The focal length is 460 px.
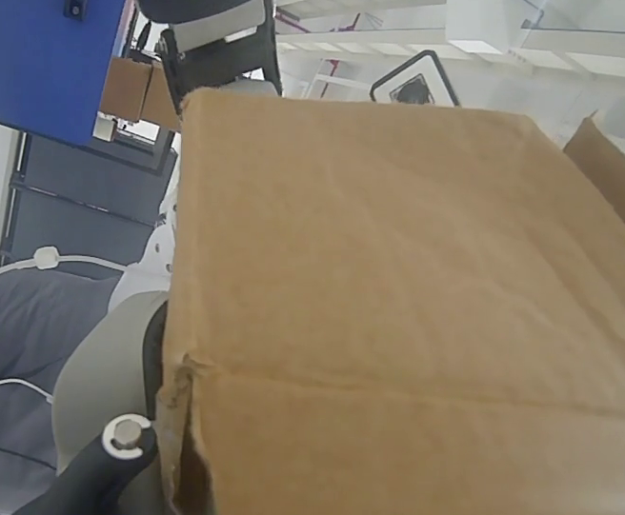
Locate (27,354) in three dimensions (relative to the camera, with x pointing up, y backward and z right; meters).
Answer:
(-0.150, -0.651, -0.459)

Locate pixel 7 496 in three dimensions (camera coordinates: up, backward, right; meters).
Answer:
(-0.360, -0.560, -0.455)

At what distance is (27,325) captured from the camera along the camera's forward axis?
0.664 m

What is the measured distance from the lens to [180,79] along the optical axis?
201 mm

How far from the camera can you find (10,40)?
47.3 cm

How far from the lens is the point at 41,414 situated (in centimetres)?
60.4

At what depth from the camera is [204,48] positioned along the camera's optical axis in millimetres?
199

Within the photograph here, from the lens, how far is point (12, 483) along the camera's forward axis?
56.5 centimetres

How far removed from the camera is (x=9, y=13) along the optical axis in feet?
1.516

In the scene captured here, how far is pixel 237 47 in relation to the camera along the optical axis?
8.25 inches

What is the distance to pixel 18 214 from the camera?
166.06 inches
